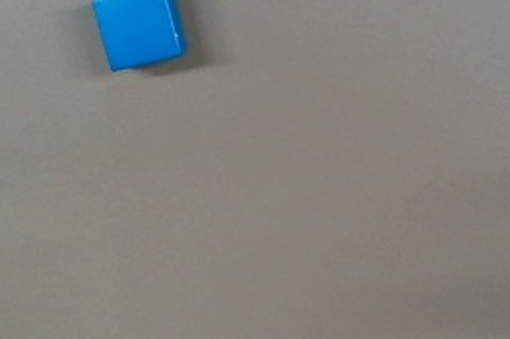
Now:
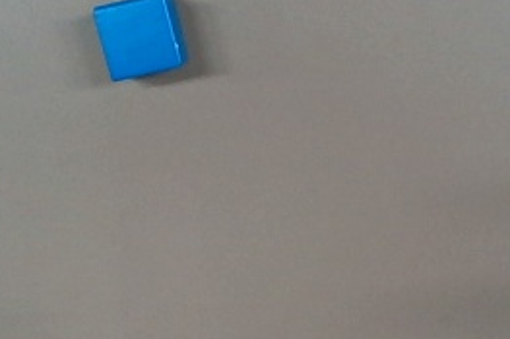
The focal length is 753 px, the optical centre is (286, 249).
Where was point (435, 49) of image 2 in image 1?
[435, 39]
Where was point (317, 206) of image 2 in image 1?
[317, 196]
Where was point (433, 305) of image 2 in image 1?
[433, 296]
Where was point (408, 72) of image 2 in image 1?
[408, 62]
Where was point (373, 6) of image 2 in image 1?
out of view
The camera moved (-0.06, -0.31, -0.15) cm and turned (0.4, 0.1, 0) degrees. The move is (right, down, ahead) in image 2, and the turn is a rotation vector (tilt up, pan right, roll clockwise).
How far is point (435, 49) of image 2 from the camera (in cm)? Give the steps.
Same point in image 1: (435, 39)
Lens distortion: small
Without the rotation = (435, 39) rotated by (-0.4, -0.1, 0) degrees = (433, 45)
Disparity in y = 45 − 49 = -4 px, too small to triangulate
Depth by eye ≈ 54.9 cm
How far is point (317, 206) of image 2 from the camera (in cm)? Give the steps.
Same point in image 1: (317, 196)
Lens distortion: small
Without the rotation = (317, 196) rotated by (-0.4, -0.1, 0) degrees = (316, 201)
Disparity in y = 201 − 206 = -5 px, too small to triangulate
Depth by eye ≈ 58.2 cm
